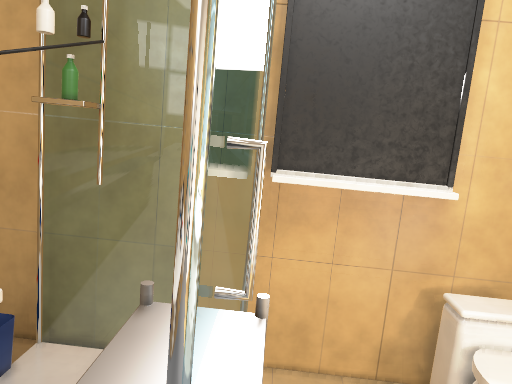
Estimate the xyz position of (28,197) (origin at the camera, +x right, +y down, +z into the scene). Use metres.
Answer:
(-1.159, 0.028, 2.027)

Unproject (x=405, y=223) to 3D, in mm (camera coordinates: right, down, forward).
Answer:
(729, 154, 1939)

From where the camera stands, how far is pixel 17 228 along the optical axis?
2.054 m

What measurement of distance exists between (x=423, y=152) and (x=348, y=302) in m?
0.821

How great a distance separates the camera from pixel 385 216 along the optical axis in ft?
6.361

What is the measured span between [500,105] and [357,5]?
80.6 cm

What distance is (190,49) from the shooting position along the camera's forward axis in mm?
381

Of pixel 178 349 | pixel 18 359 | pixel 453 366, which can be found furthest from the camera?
pixel 18 359

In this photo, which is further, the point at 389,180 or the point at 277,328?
the point at 277,328

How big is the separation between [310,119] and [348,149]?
0.223 m

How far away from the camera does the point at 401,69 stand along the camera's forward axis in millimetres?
1769

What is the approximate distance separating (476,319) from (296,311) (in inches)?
31.90

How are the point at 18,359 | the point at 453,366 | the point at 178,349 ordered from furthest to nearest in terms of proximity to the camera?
1. the point at 18,359
2. the point at 453,366
3. the point at 178,349

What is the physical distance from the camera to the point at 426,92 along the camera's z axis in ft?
5.831

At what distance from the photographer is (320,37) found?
5.801 ft

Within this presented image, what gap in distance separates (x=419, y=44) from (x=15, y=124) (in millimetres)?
1952

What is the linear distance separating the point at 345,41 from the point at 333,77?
16.2 cm

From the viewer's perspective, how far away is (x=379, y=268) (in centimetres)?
197.9

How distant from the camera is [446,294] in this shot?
1847 millimetres

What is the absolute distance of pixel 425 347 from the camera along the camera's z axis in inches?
79.74

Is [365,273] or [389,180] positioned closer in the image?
[389,180]

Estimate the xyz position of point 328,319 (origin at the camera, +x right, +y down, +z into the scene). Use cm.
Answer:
(37.0, 65.1, 203.2)

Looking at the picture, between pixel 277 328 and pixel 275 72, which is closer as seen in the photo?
pixel 275 72
